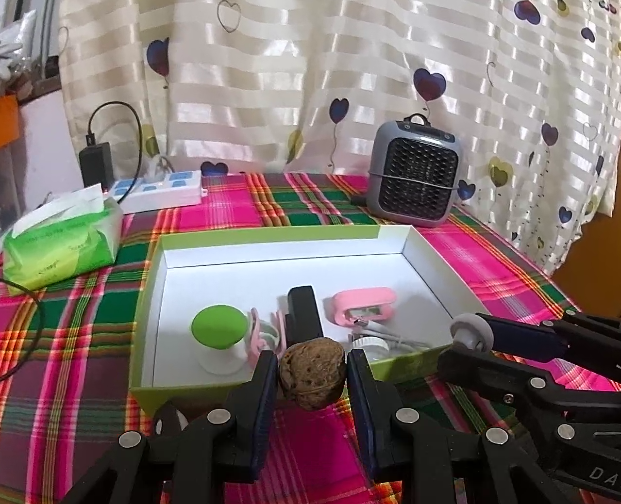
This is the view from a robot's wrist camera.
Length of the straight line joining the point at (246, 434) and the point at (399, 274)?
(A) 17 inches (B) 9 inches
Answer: B
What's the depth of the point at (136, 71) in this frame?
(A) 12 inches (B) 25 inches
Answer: A
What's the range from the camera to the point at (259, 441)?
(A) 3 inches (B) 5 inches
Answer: A
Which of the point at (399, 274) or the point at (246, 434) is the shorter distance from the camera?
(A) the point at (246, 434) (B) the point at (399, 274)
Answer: A
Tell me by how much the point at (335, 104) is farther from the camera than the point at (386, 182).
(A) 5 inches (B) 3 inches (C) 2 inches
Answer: B
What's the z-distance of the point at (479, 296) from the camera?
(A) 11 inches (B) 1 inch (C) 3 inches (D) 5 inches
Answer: A
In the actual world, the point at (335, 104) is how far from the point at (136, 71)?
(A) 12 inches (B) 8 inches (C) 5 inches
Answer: A
